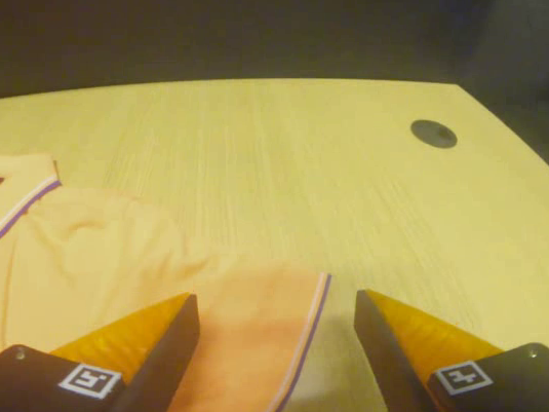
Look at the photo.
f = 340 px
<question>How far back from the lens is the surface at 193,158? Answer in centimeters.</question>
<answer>around 25.1 centimeters</answer>
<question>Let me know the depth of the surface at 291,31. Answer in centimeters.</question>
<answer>around 32.0 centimeters</answer>
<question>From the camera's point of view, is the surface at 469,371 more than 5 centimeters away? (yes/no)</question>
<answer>yes</answer>
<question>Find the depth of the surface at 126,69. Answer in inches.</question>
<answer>around 12.8 inches</answer>
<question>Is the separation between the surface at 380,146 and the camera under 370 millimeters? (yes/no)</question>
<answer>yes</answer>
